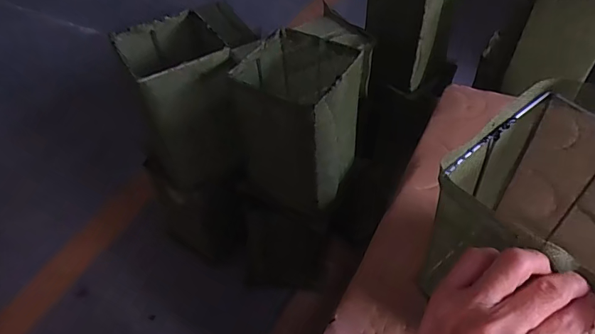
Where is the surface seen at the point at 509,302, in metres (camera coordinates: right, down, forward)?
(0.123, 0.079, 0.249)

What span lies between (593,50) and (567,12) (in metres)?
0.088

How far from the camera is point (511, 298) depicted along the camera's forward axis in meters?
0.250

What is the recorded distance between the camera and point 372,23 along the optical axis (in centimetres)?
86.2

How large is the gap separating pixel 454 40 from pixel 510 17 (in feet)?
0.477

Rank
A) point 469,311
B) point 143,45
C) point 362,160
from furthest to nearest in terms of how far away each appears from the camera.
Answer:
point 362,160
point 143,45
point 469,311

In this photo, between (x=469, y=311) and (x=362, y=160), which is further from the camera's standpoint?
(x=362, y=160)

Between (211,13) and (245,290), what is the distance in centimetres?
86.4

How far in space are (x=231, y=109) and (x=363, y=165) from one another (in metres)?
0.366

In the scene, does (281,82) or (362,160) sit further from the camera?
(362,160)

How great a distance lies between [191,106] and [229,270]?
40.2 centimetres

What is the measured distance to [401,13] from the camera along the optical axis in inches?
31.74

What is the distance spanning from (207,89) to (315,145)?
0.632 ft

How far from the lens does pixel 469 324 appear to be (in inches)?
9.87

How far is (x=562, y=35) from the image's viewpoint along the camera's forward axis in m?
0.728

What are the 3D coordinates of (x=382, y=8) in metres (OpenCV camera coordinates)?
(0.164, -0.309, 0.830)

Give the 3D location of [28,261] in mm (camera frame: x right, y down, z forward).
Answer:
(-638, 225, 1010)

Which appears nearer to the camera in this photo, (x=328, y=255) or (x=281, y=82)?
(x=281, y=82)

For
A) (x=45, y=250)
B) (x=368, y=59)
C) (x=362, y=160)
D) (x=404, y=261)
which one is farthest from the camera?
(x=45, y=250)

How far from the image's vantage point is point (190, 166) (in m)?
0.727

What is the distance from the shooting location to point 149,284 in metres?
0.885

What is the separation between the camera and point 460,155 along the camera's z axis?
1.131 ft

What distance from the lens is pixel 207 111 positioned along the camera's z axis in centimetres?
67.7
